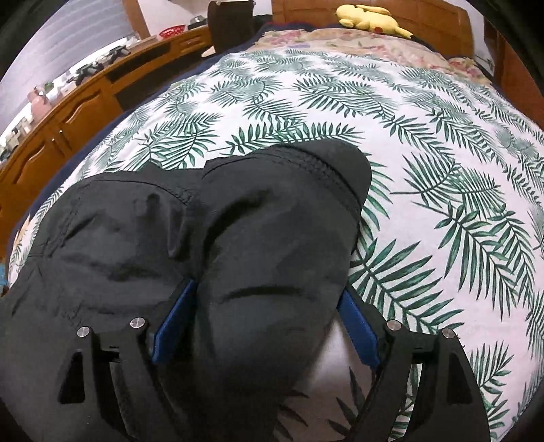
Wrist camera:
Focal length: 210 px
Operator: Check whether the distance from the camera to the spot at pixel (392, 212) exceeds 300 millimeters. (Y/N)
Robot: N.
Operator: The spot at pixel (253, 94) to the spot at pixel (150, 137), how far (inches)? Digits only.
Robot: 7.8
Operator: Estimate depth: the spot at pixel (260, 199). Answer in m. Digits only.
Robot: 0.104
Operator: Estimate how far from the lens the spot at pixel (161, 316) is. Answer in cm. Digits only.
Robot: 7.4
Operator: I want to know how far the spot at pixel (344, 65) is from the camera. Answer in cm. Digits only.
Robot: 39.0
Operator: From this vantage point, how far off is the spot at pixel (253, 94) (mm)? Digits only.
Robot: 324
